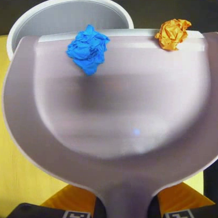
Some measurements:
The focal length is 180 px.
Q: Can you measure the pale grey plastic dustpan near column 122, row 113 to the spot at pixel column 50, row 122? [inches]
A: Roughly 3.0 in.
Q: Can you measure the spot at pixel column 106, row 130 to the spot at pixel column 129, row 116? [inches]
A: Roughly 1.1 in.
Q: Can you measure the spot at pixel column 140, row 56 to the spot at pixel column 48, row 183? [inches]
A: Roughly 17.5 in.
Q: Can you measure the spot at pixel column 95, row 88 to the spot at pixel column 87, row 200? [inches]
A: Roughly 4.8 in.
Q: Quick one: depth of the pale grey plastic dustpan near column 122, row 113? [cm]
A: Roughly 17.1 cm.
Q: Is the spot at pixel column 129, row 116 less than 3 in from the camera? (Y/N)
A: N.
